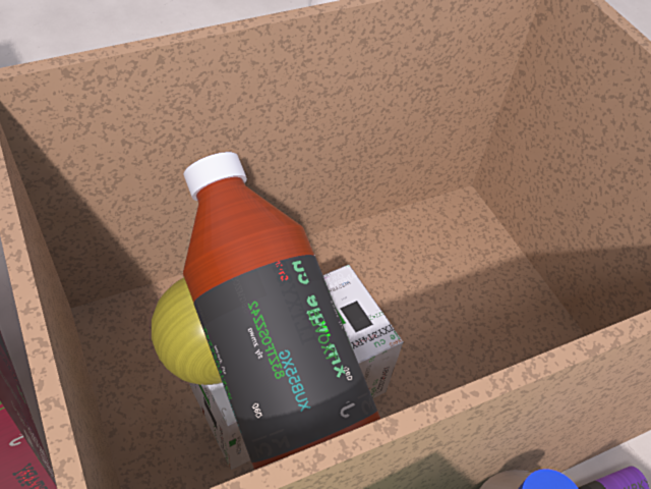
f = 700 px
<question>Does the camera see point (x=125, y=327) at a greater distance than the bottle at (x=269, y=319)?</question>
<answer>yes</answer>
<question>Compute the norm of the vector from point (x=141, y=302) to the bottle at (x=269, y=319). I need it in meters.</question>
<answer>0.248</answer>
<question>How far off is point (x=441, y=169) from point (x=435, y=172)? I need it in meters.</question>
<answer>0.006</answer>
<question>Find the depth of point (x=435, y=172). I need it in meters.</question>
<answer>0.602</answer>
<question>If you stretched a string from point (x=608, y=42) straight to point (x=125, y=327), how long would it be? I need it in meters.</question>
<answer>0.388</answer>
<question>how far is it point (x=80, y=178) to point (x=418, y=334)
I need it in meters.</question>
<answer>0.272</answer>
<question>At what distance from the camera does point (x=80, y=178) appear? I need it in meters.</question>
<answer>0.436</answer>
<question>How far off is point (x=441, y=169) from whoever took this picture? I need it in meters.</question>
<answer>0.602</answer>
